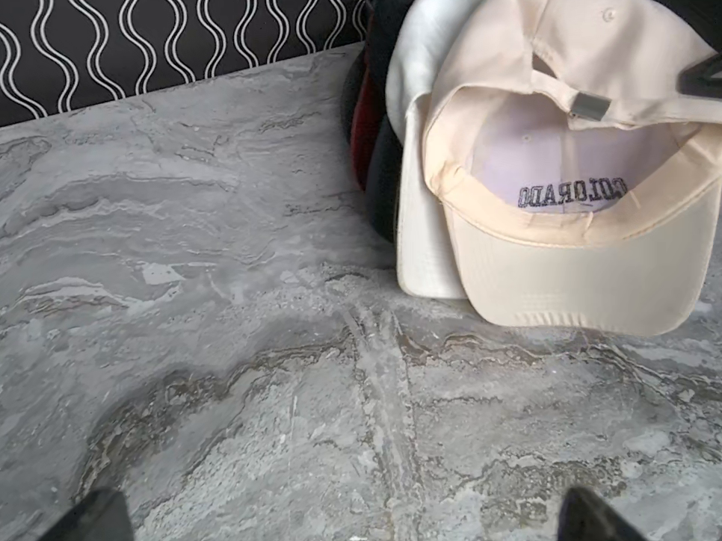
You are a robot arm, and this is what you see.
Question: A speaker who always confuses left and right asks for 'the right one' of the white cap at x=436, y=17 and the beige cap at x=575, y=160 in this picture. Which do they actually want, the white cap at x=436, y=17 or the beige cap at x=575, y=160?
(A) the beige cap
(B) the white cap
Answer: (B)

Question: From the camera's view, which of left or right makes the statement 'the white cap at x=436, y=17 lies to the ___ of the beige cap at x=575, y=160' true?
(A) right
(B) left
Answer: (B)

